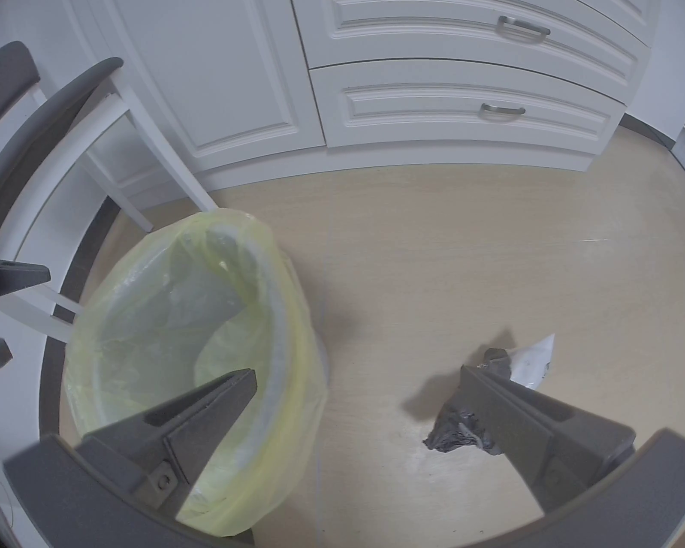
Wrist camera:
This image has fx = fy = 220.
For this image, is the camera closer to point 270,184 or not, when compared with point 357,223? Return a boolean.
False

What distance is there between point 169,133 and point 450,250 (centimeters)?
71.0 centimetres.

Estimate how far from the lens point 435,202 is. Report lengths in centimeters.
45.3 centimetres.

